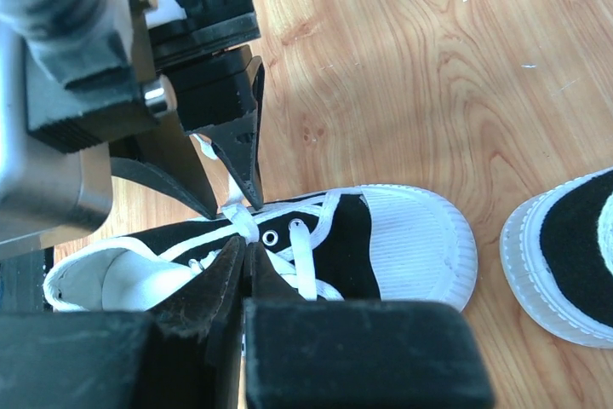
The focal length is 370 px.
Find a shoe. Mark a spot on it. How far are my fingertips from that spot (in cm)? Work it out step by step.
Where the fingertips would meet: pixel (246, 246), depth ≈ 14.9 cm
Shoe: pixel (564, 234), depth ≈ 14.1 cm
Ahead = object depth - fingertip depth = 14.1 - 14.9 = -0.8 cm
Right of the fingertips ≈ 12.4 cm
Down from the fingertips ≈ -0.5 cm
Distance = √(ahead² + right² + down²) = √((-0.8)² + 12.4² + (-0.5)²) = 12.4 cm
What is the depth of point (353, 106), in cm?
25.8
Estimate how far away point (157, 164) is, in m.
0.150
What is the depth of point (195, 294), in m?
0.090
